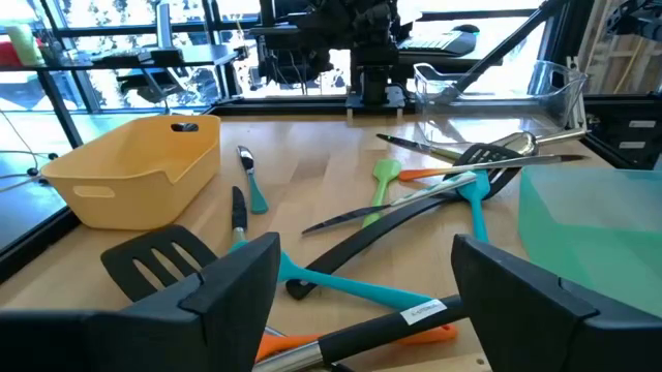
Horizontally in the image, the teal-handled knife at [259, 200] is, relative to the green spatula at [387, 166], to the left.
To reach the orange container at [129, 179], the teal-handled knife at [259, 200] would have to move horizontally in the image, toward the left.
